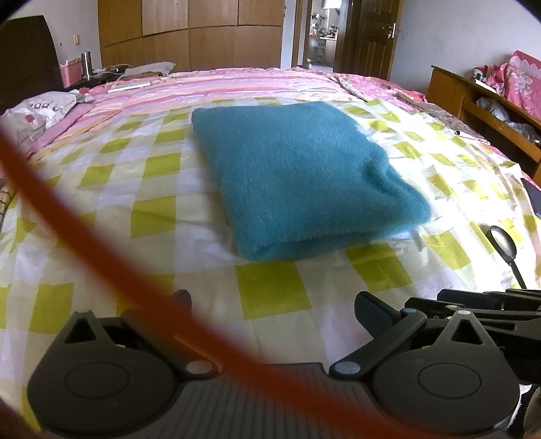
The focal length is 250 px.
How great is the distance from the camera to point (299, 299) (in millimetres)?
200

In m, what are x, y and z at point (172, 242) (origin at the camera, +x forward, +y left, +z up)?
(0.236, 0.097, -0.007)

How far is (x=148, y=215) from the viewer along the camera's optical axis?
10.16 inches

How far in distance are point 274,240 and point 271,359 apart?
0.287 ft

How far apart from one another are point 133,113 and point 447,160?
2.588 feet

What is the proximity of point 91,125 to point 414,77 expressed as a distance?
249.0cm

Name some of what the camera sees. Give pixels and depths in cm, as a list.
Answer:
- checked bedspread (270, 290): 20.5 cm

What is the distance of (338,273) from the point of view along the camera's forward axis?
0.726ft

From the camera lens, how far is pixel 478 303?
139 mm

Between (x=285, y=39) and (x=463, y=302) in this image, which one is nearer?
(x=463, y=302)

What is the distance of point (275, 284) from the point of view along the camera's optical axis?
0.209m

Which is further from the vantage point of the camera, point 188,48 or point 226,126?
point 188,48

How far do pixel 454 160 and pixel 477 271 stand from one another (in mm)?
344

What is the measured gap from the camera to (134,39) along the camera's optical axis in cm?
140.6

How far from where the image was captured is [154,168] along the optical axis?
0.323 meters

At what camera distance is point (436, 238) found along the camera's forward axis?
0.262 meters

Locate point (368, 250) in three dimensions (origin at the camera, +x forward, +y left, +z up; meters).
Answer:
(0.243, -0.098, -0.016)

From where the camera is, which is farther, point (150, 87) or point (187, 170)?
point (150, 87)
